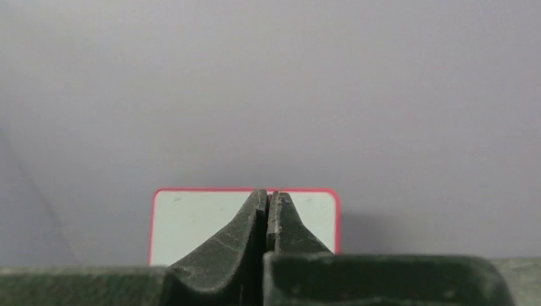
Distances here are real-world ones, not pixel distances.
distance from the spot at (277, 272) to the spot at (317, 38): 26.1in.
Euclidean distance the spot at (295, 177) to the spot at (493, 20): 17.4in.
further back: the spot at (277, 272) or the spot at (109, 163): The spot at (109, 163).
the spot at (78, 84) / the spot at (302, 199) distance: 20.6in.
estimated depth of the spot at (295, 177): 31.7in.
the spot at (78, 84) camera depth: 32.6in.
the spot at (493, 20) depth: 22.7in.
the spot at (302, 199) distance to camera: 26.6in.
